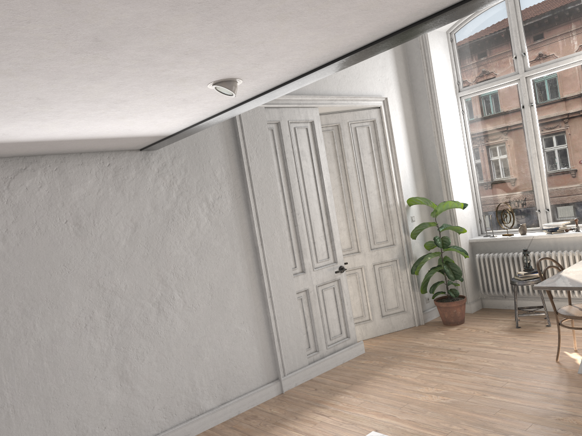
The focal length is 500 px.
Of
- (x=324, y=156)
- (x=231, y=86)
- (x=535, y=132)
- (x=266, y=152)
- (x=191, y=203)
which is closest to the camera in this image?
(x=231, y=86)

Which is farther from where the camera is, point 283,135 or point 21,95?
point 283,135

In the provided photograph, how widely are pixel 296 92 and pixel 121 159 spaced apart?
2.14 meters

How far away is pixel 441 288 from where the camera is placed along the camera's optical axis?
6836 mm

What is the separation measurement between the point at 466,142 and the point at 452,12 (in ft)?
16.7

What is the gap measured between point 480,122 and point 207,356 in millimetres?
4644

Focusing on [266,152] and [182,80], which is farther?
[266,152]

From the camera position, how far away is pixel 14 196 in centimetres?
356

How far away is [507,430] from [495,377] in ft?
3.18

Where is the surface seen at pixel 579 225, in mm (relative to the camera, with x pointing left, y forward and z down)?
(-3384, 5912, 32)

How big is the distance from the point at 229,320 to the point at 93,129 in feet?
7.27

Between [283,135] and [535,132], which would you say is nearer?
[283,135]

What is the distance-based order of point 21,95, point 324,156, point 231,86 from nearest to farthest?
point 21,95, point 231,86, point 324,156

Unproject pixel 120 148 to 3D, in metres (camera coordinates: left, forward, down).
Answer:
(1.34, 3.98, -0.58)

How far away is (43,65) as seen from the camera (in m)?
1.86

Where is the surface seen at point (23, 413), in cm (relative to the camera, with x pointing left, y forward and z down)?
(185, 349, 132)

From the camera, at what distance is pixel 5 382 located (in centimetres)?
344

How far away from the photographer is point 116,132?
3325 mm

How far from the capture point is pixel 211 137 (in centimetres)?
466

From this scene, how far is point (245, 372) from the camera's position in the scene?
4688 millimetres

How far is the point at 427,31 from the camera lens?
2203 millimetres

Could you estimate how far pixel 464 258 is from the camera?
6.59 metres

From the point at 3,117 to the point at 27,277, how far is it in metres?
1.48
